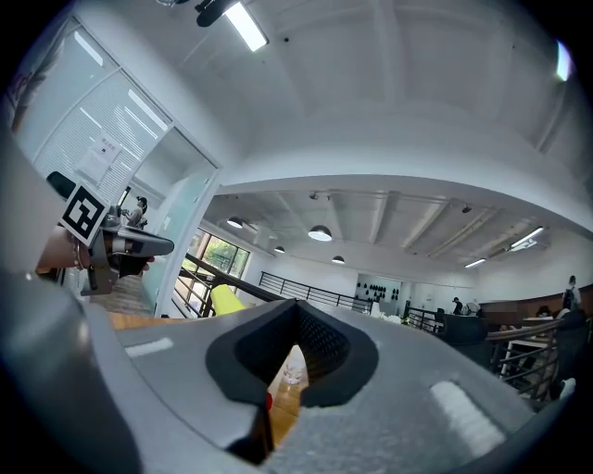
**What's the distance to the surface at x=340, y=209 from the camera position?
Options: 4.36 meters | 9.07 meters**
4.36 meters

**Tell me the distance between the camera and the surface at x=346, y=204.
Options: 4.03 meters | 2.36 meters**
4.03 meters

**How far is the surface at x=227, y=230 from where the picture was taken?
Options: 10.43 meters | 5.03 meters**
5.03 meters

**I want the depth gap: how far behind the surface at x=345, y=112 is the surface at x=358, y=241?
Options: 0.96 meters | 4.55 meters | 2.09 meters | 0.44 meters**
4.55 meters

